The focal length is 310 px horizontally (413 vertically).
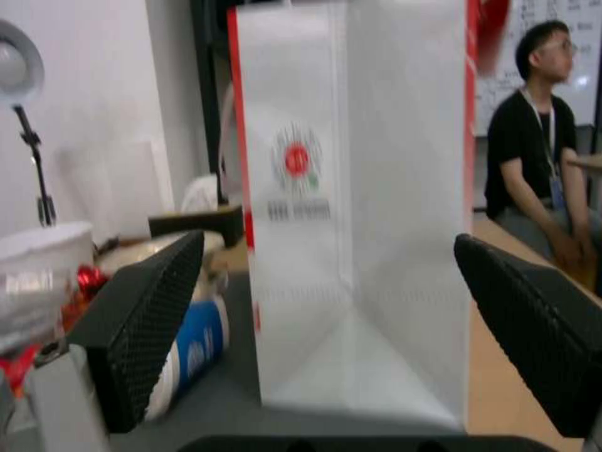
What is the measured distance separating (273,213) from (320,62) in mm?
102

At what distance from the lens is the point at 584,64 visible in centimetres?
209.6

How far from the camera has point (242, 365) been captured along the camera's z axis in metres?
0.373

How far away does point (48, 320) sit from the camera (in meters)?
0.516

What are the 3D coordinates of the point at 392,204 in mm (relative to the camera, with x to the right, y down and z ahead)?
(72, -13, 242)

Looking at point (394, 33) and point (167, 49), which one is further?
point (167, 49)

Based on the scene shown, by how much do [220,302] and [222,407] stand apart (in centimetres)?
10.7

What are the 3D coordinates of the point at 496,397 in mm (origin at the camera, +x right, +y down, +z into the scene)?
(183, 120, 283)

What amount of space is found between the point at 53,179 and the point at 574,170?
210.2 cm

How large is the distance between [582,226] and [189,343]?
1788mm

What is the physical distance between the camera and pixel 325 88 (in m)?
0.244

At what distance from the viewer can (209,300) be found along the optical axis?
39.1 cm

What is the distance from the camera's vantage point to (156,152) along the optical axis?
0.850 m

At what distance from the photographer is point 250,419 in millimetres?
301

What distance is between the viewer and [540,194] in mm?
1515

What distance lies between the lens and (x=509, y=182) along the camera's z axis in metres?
1.513

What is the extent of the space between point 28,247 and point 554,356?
94.1 cm

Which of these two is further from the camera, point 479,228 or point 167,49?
point 167,49

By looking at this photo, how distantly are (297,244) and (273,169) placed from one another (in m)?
0.054

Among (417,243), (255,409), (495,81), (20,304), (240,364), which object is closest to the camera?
(417,243)

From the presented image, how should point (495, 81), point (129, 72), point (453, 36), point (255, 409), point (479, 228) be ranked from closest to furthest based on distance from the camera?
point (453, 36), point (255, 409), point (479, 228), point (129, 72), point (495, 81)

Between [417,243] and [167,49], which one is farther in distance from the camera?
[167,49]

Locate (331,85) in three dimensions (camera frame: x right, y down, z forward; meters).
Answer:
(0.024, -0.085, 0.243)
